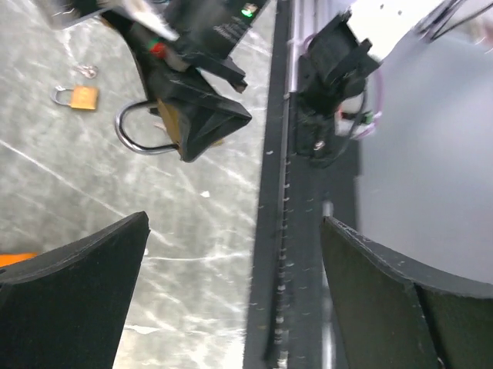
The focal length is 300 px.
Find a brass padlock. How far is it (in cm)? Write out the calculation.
Pixel: (85, 95)
Edge pixels: (52, 94), (97, 99)
Apparent span = sqrt((97 - 52)^2 + (99 - 94)^2) = 45 px
Real span: about 6.3 cm
Depth = focal length * real span / apparent span = 300 * 6.3 / 45 = 42.0 cm
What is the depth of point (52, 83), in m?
0.422
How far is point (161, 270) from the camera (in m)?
0.363
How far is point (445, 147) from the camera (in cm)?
53.5
